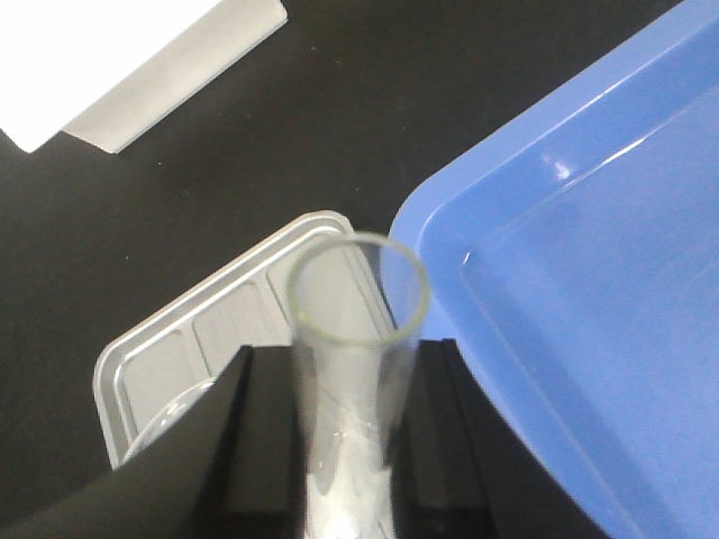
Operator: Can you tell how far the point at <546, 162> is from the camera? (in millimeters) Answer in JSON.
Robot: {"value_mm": 218}
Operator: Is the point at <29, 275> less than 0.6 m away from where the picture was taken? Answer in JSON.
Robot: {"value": true}
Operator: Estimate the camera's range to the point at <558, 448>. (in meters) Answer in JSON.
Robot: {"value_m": 0.188}
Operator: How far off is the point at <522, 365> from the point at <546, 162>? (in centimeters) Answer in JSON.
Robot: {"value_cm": 7.9}
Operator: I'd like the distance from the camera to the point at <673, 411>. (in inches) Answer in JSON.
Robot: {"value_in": 7.6}
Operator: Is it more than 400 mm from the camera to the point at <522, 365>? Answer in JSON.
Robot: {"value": false}
